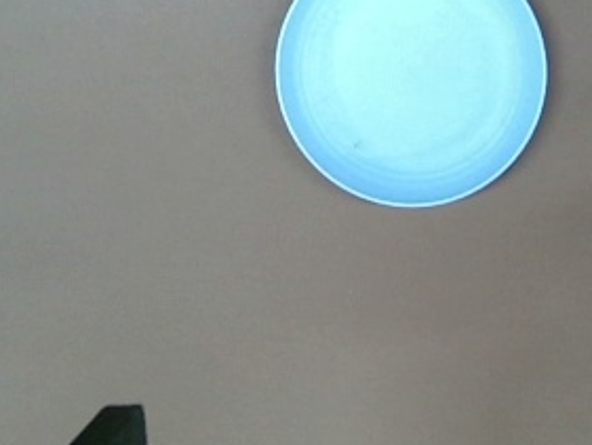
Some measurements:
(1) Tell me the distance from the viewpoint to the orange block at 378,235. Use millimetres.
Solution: No orange block visible.
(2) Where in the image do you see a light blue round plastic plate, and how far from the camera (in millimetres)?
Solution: 411,72, 597 millimeters
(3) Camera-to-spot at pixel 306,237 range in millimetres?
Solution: About 656 millimeters.
